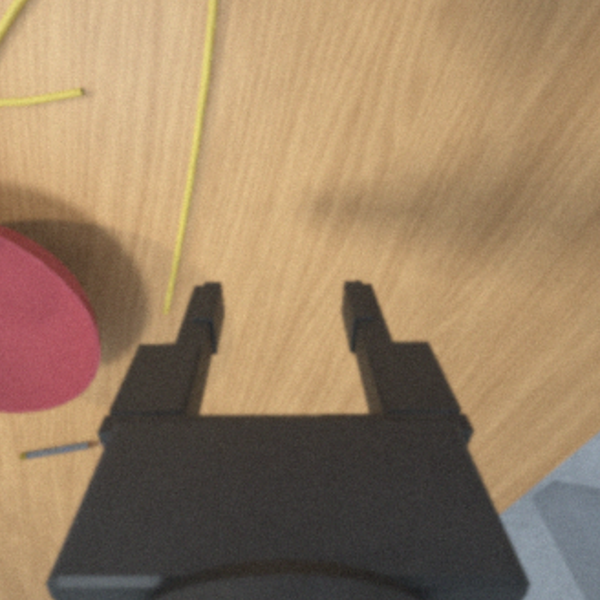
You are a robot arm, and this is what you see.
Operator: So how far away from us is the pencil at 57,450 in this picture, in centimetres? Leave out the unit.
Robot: 42.1
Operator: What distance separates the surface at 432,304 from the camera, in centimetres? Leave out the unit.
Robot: 31.4
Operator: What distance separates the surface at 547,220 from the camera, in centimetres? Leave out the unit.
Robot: 26.8
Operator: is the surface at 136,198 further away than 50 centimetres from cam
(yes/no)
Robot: No.
